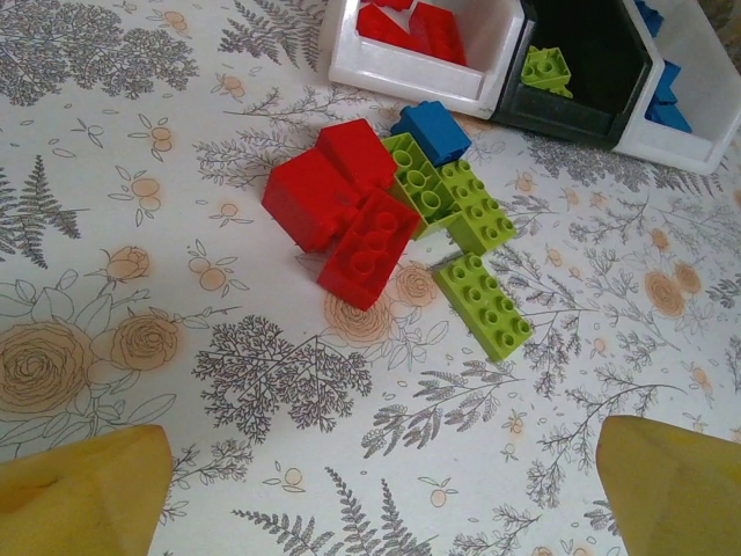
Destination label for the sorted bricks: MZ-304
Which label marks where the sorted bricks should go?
The sorted bricks should go to MZ-304.
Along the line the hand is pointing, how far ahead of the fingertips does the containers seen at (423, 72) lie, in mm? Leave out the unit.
258
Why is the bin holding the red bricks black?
It isn't black; the bin with the red bricks is white.
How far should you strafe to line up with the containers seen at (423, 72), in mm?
right 29
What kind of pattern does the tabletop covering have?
It has a botanical print of flowers, leaves and fern-like sprigs on a pale background.
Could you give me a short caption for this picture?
Colorful toy bricks lie on a floral surface beside sorting bins, with two yellow gripper fingers in the foreground.
